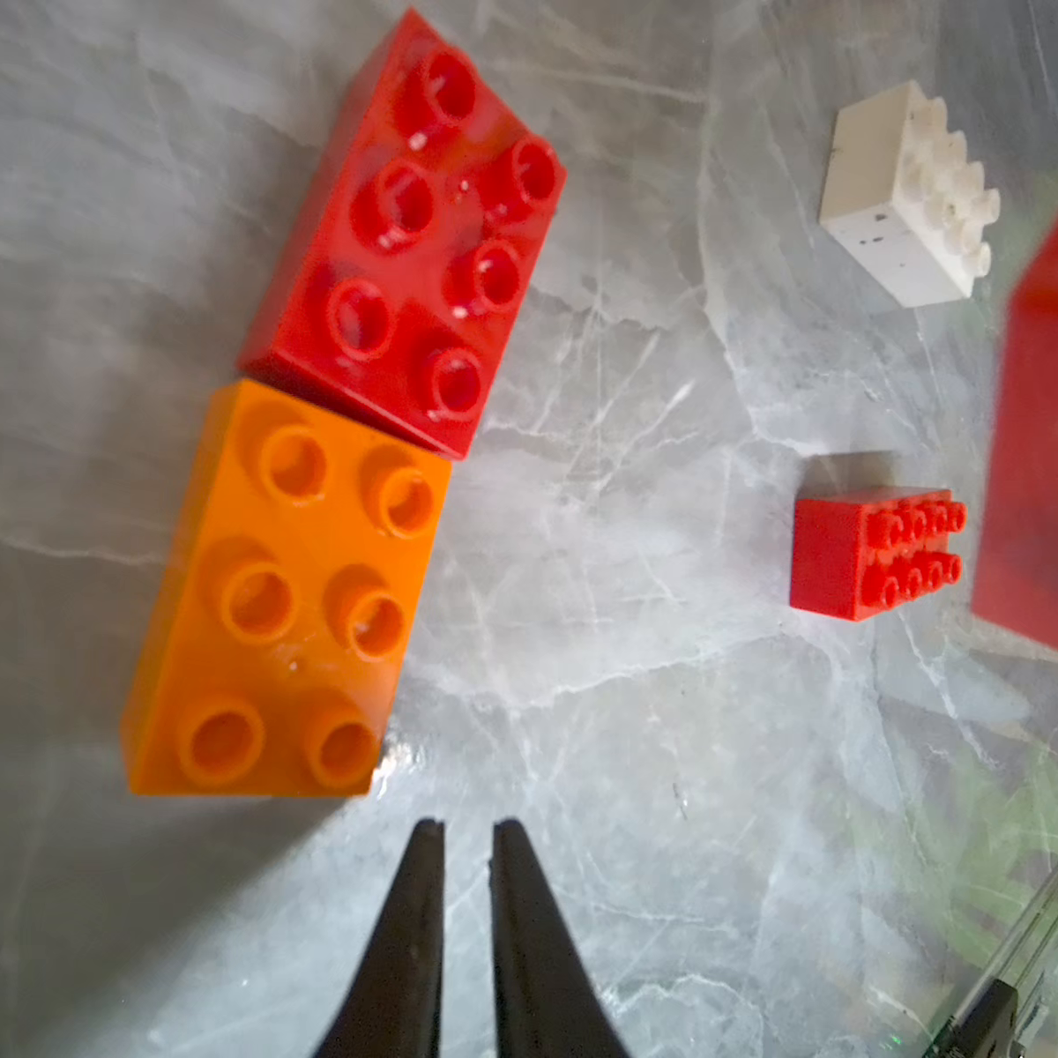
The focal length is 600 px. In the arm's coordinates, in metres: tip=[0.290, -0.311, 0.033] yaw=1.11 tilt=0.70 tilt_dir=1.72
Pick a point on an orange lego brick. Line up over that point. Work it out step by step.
Orange lego brick: at (266, 681)
Where the gripper would land: (400, 799)
Offset right in the image ≈ -0.030 m
Offset up in the image ≈ 0.034 m
Image right, in the arm's axes = (cos(yaw), sin(yaw)) = (cos(1.11), sin(1.11)) = (0.445, 0.896)
Image up, in the arm's axes = (-sin(yaw), cos(yaw)) = (-0.896, 0.445)
Move = offset right × image right + offset up × image up = -0.030 × (0.445, 0.896) + 0.034 × (-0.896, 0.445) = (-0.044, -0.012) m
Target = tip + move = (0.290, -0.311) + (-0.044, -0.012) = (0.246, -0.323) m
Distance to move = √((-0.044)² + (-0.012)²) = 0.046 m
Lined up to begin with (within 0.02 m)? 0.046 ≥ 0.02, so no
